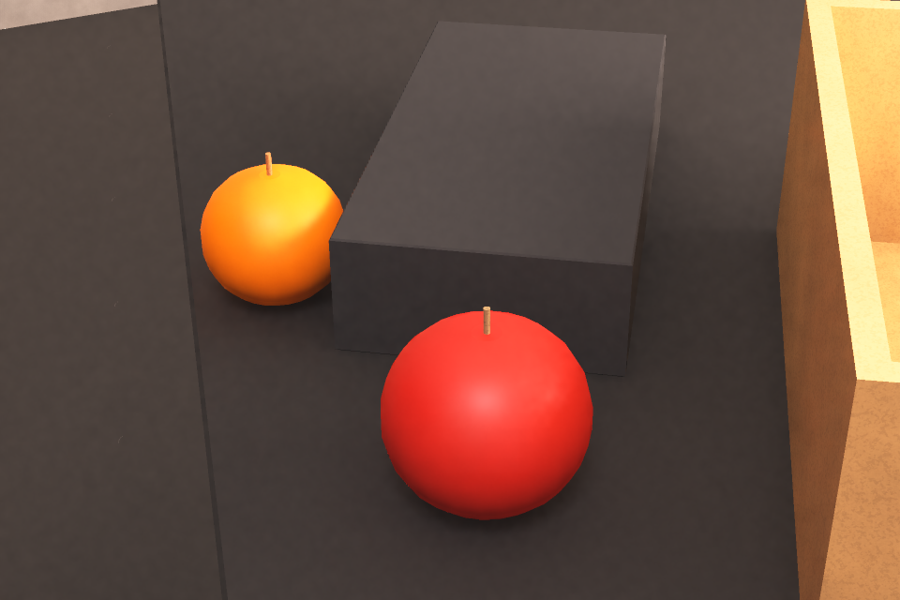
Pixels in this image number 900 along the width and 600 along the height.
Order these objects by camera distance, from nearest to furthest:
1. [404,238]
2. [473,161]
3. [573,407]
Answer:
[573,407]
[404,238]
[473,161]

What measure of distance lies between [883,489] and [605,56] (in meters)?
0.388

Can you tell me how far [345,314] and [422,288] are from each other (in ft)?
0.123

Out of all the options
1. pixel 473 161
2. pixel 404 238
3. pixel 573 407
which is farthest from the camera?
pixel 473 161

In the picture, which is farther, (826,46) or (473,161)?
(473,161)

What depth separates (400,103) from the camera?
28.48 inches

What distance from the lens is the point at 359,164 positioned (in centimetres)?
79.1

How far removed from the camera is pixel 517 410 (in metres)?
0.504

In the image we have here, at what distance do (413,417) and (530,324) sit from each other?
0.056 meters

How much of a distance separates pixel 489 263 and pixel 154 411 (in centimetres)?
144.3

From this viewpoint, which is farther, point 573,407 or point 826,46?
point 826,46

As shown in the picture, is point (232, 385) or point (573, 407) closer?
point (573, 407)

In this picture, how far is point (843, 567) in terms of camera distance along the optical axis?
448mm

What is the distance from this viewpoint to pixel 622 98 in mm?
726

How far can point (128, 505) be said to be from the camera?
181.2cm

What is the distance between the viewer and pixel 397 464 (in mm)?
527

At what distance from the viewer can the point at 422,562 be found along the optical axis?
52.6 cm

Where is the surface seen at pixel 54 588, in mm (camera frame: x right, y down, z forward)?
(-451, 329, 1690)

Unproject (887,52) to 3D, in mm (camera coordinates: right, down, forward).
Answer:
(195, -111, 660)

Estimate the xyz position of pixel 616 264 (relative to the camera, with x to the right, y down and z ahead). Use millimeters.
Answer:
(67, -14, 593)

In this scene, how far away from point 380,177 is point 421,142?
4.0cm

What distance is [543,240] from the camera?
0.609m

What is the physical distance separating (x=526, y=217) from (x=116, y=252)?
70.81 inches
